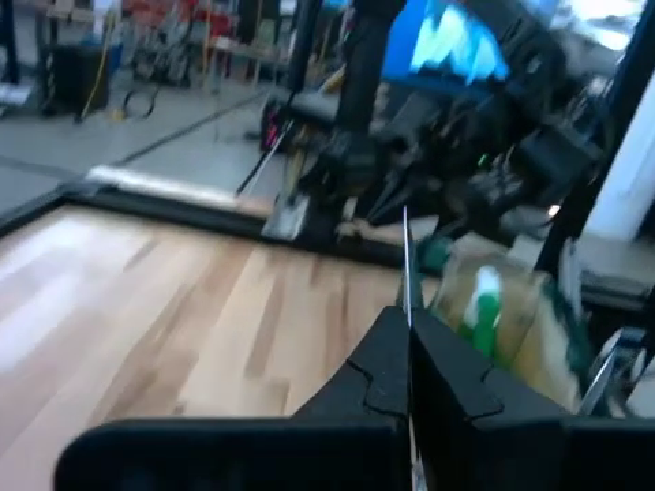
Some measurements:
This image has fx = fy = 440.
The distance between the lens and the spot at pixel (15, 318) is 427 millimeters.
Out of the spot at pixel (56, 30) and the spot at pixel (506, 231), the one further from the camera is the spot at pixel (56, 30).
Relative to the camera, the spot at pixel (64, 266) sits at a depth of 520 millimeters.
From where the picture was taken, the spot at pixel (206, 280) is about 549 millimeters away.
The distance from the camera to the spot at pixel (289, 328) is 491 millimeters.
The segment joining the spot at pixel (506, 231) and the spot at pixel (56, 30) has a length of 4299 millimeters.
